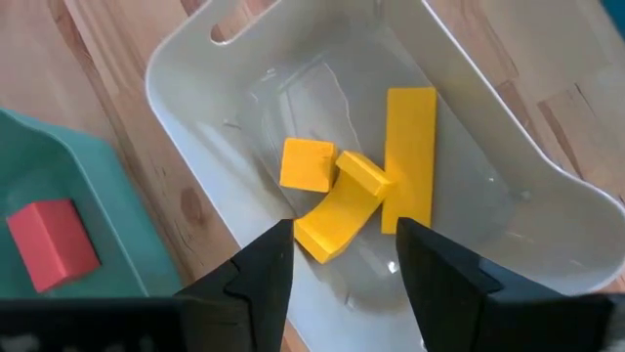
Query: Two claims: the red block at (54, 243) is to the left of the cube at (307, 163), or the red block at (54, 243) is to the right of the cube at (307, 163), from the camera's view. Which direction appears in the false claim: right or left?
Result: right
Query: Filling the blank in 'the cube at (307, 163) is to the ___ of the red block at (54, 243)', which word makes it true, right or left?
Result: right
